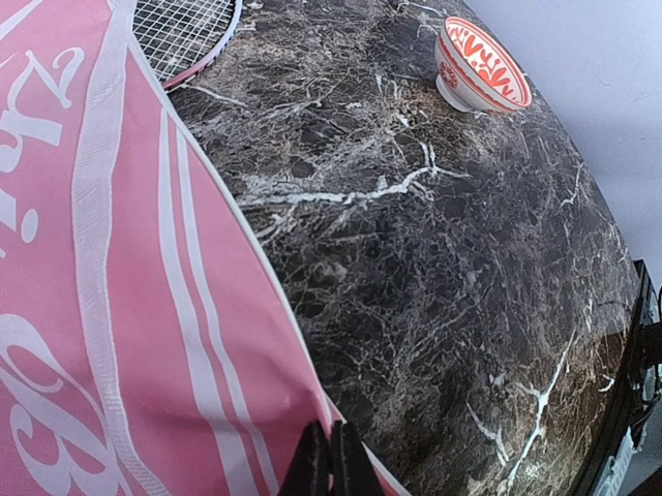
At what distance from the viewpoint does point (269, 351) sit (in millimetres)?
120

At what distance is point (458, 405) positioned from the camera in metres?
0.206

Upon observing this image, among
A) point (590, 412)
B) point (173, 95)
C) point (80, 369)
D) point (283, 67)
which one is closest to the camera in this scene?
point (80, 369)

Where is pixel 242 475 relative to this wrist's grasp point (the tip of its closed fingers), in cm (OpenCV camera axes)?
(-3.2, 3.1, 2.0)

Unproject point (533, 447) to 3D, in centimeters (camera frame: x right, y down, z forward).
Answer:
(17.2, 16.2, 22.3)

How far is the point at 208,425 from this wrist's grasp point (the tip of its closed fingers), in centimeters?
5.3

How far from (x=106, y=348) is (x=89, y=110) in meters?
0.111

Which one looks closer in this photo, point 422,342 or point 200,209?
point 200,209

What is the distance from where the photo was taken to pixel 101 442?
0.353 ft

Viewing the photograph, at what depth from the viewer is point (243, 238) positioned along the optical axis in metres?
0.137

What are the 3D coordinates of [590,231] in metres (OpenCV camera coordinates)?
(0.358, -0.023, 0.381)

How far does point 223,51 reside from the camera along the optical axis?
22.4cm

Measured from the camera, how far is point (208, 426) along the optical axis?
0.118 meters

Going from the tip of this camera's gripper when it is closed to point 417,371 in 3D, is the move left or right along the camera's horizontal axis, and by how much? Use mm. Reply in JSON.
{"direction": "right", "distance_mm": 55}

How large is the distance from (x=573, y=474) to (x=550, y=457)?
58 millimetres

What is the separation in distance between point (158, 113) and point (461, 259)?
0.716ft

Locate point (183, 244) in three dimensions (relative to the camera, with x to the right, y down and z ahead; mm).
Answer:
(-55, -2, 134)

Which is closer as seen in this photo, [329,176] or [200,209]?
[200,209]

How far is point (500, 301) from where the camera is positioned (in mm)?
254

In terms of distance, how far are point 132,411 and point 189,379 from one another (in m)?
0.028

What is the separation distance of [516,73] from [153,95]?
0.347m

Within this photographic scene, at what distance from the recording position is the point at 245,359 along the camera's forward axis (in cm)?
12.2

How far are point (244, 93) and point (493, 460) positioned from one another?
1.015 ft

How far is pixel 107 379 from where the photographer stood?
0.377ft

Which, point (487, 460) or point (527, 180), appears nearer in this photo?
point (487, 460)

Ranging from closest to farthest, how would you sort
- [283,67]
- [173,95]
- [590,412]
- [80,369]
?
[80,369] → [173,95] → [283,67] → [590,412]

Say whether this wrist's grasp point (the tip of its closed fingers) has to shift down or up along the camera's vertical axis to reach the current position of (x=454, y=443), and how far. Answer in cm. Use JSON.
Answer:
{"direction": "down", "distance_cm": 7.2}
